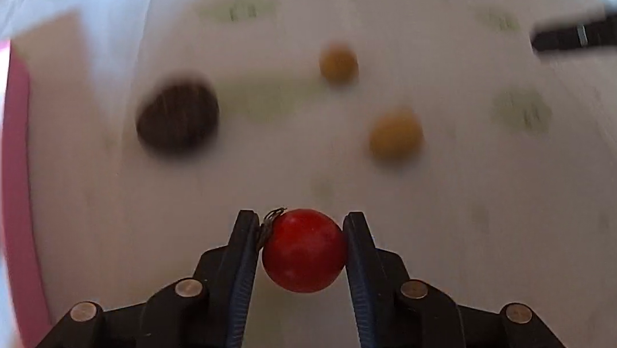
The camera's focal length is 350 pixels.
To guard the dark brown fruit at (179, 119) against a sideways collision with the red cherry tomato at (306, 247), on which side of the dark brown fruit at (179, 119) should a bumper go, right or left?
right
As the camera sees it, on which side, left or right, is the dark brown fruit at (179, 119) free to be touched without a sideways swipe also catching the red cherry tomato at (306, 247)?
left
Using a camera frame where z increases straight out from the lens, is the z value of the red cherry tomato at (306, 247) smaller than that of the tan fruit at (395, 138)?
yes
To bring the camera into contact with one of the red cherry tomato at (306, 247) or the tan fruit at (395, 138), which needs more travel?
the tan fruit
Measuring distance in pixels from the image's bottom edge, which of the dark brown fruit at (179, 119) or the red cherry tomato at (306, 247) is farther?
the dark brown fruit
